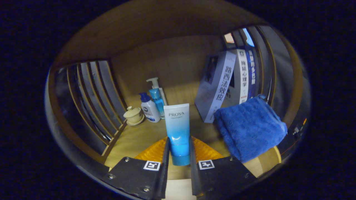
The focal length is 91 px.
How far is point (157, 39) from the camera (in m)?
0.276
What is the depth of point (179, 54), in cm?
31.8
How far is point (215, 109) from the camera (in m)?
0.257
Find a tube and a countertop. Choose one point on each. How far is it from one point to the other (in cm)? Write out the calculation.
Tube: pixel (178, 130), depth ≈ 13.1 cm
Countertop: pixel (138, 138), depth ≈ 26.7 cm
Difference across the image ≈ 16.6 cm
Depth difference = 26.7 - 13.1 = 13.6 cm
Distance = √(difference across the image² + depth difference²) = √(16.6² + 13.6²) = 21.5 cm
